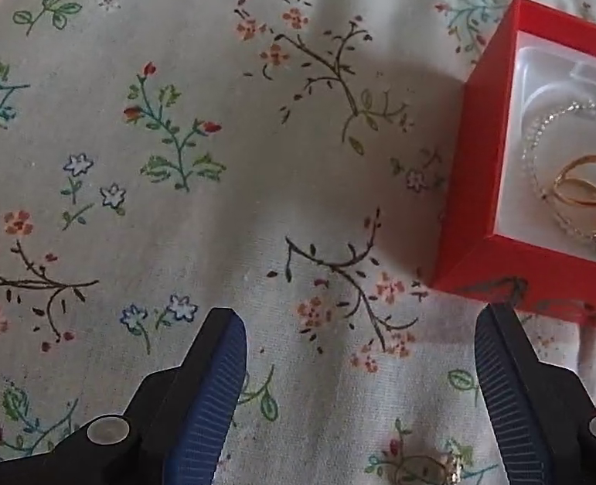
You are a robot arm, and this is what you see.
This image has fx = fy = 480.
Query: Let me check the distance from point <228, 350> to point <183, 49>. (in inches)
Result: About 5.4in apart.
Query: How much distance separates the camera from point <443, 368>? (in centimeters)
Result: Roughly 18.5cm from the viewpoint.
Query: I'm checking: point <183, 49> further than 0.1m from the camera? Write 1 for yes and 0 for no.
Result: 1
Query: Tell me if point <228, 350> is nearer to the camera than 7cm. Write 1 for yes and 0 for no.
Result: 0
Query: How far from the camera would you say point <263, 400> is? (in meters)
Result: Somewhere near 0.175m.
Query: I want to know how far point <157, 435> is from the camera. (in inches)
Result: About 3.2in.
